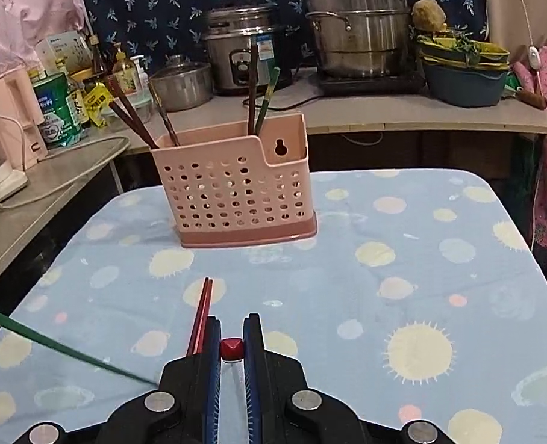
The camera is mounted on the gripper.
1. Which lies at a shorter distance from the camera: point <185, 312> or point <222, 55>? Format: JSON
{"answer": "point <185, 312>"}
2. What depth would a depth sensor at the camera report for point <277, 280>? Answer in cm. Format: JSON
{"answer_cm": 41.7}
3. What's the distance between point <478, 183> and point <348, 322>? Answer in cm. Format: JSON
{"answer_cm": 36.0}
